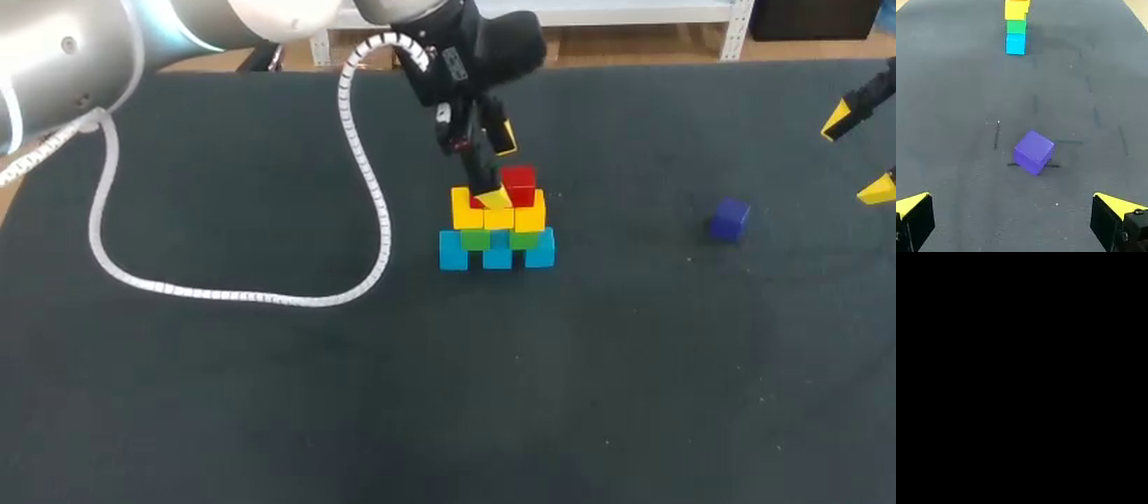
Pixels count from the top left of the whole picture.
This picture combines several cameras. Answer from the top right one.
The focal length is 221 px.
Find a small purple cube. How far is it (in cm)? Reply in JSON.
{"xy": [1032, 152], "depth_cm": 21.2}
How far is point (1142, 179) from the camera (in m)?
0.226
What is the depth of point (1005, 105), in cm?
28.8
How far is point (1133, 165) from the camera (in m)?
0.238
